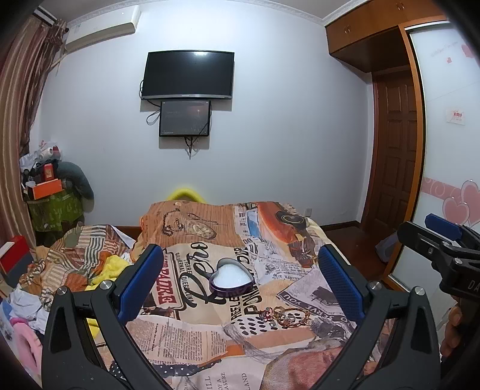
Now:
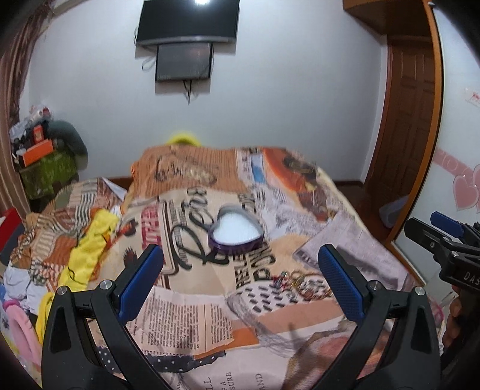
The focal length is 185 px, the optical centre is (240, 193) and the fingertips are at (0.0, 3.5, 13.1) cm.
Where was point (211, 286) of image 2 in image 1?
[212, 318]
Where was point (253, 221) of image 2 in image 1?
[245, 271]
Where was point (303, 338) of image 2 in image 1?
[278, 352]
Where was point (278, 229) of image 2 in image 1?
[267, 276]
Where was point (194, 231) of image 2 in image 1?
[198, 278]
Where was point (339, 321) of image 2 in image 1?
[309, 342]
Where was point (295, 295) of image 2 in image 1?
[275, 324]
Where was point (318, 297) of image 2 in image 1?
[294, 325]
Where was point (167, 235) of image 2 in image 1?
[176, 281]
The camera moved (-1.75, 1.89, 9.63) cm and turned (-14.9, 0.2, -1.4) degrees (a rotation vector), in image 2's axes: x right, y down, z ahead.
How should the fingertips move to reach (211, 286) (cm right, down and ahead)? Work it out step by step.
Match in image 1: (212, 318)
Lens distortion: too large to triangulate
Estimated depth ≈ 24.6 cm
Right of the camera ≈ -4.2 cm
Down from the camera ≈ 13.7 cm
Offset = (right, down, depth) - fingertips = (-4.2, 13.7, 24.6) - (0.0, 3.5, 13.1) = (-4.2, 10.2, 11.5) cm
If I closed now, would that point be between the fingertips? no
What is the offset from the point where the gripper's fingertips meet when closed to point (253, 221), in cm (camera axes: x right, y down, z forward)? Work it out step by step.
Match in image 1: (245, 271)
Lens distortion: small
Without the rotation = (245, 271) rotated by (14.9, -0.2, 1.4) degrees = (243, 219)
Shift in x = 243 - 253 = -10 px
Pixels from centre = 243 - 240 = 3 px
Depth = (focal length * move right - pixels from centre * move ahead) / shift = (185 * (-1.75) - 3 * 9.63) / (-10) = (-323.75 - 28.89) / (-10) = -352.64 / (-10) = 35.3 cm
Right of the camera = (x - centre x) * depth / focal length = (253 - 240) * 35.3 / 185 = 2.5 cm
Down from the camera = (y - centre y) * depth / focal length = (221 - 193) * 35.3 / 185 = 5.3 cm
Offset = (right, down, depth) - fingertips = (2.5, 5.3, 35.3) - (0.0, 3.5, 13.1) = (2.5, 1.8, 22.2) cm
If I closed now, would that point be between the fingertips? no
